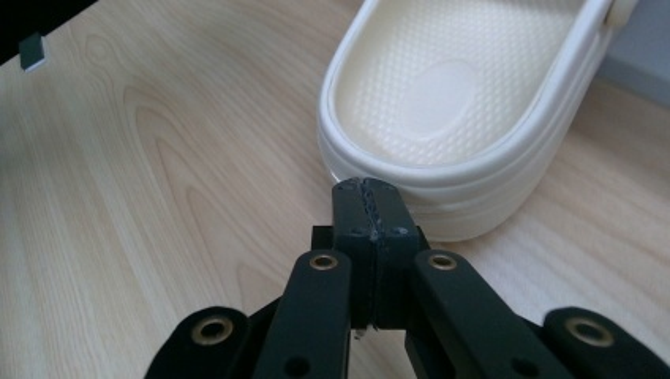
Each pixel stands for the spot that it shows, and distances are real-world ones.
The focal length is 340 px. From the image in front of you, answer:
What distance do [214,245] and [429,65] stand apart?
0.446 ft

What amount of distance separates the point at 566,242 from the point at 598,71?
9.0cm

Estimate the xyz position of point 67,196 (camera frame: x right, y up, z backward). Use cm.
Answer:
(-16.7, -0.5, -21.3)

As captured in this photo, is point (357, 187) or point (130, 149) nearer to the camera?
point (357, 187)

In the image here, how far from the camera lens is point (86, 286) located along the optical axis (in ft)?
0.589

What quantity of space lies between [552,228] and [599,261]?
0.063 feet

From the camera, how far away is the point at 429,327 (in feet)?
0.227

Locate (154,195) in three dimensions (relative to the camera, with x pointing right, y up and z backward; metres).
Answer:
(-0.103, -0.003, -0.196)

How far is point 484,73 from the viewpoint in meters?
0.144

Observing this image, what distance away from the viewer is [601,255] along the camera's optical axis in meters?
0.129

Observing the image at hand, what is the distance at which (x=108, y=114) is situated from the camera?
0.789 ft

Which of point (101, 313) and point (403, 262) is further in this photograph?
point (101, 313)

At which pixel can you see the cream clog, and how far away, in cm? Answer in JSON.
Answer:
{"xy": [441, 87], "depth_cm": 15.0}

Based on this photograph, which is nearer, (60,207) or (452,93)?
(452,93)

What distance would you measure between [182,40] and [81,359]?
0.217 metres

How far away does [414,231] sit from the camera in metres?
0.079

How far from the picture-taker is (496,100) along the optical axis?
132mm

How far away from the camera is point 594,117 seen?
0.507 feet
